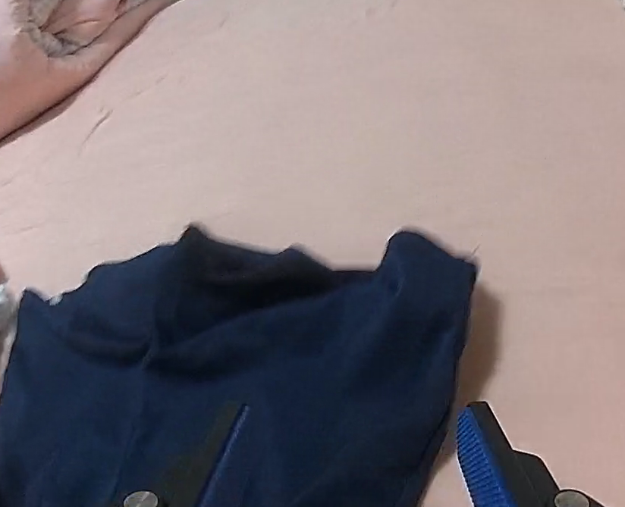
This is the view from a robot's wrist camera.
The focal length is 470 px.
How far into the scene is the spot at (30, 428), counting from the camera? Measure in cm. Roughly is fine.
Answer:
28
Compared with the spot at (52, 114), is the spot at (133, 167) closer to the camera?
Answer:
yes
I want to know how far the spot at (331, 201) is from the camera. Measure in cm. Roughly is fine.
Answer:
35
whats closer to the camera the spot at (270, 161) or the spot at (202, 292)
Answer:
spot at (202, 292)
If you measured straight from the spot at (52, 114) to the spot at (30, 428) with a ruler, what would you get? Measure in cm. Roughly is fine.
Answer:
81
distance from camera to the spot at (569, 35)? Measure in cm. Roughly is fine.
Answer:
42
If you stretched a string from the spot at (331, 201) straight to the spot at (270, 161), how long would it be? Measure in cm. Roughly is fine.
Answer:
10
